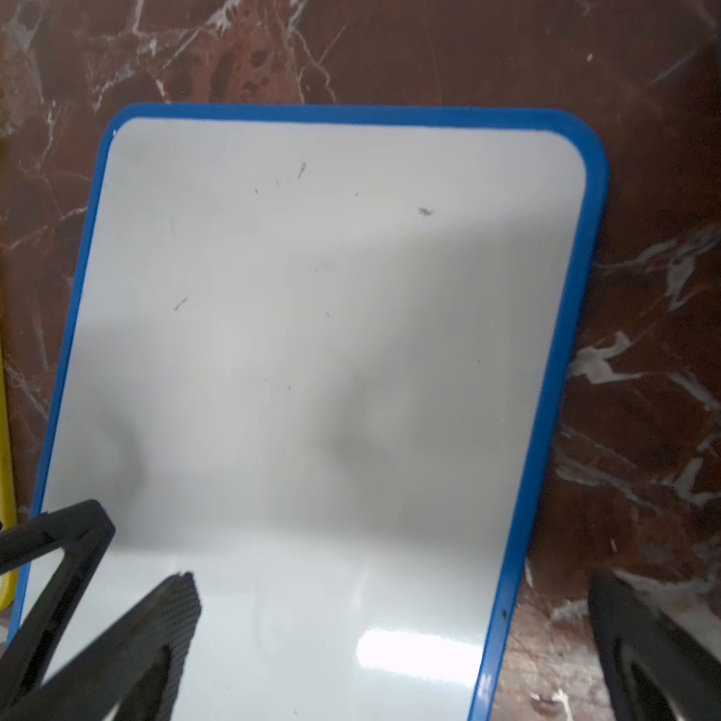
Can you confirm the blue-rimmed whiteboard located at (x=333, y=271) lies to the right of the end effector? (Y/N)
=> N
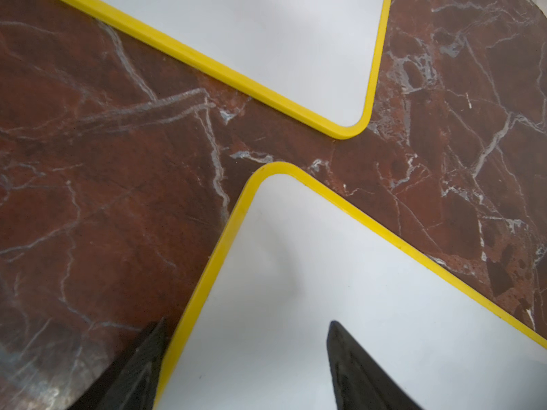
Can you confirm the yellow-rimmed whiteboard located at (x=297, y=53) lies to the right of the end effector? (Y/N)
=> Y
